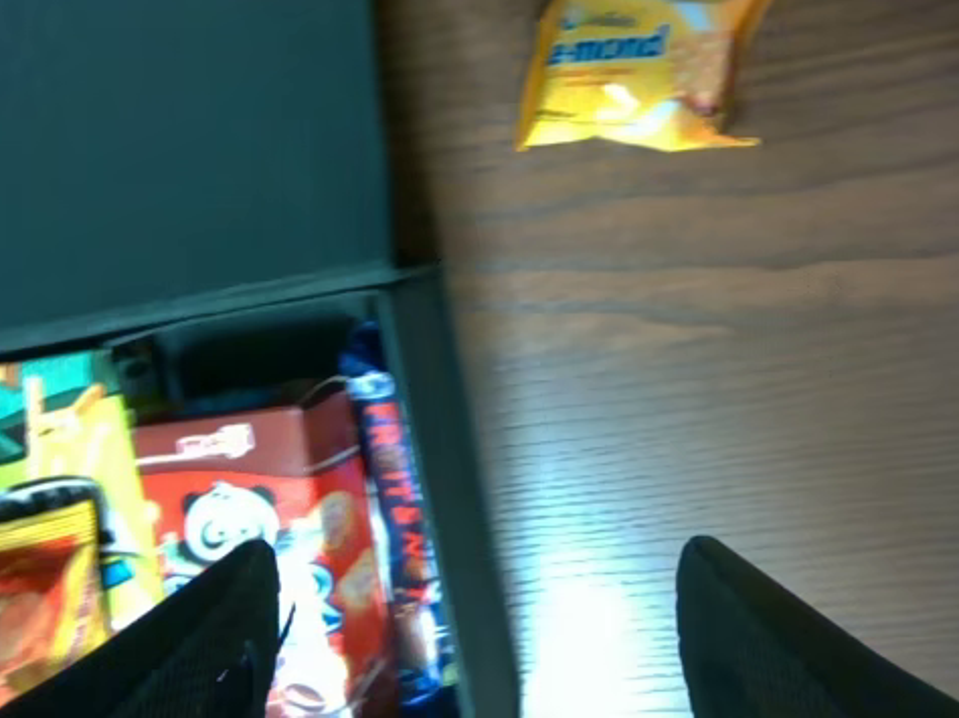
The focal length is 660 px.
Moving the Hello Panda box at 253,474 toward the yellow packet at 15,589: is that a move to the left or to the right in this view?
left
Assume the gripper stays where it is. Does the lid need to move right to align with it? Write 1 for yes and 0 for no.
1
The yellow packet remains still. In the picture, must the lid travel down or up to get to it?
down
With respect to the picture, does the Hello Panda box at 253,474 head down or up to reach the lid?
up
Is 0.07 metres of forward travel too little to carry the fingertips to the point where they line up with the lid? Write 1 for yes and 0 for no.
1
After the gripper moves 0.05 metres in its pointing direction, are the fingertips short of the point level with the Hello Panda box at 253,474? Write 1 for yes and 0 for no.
1
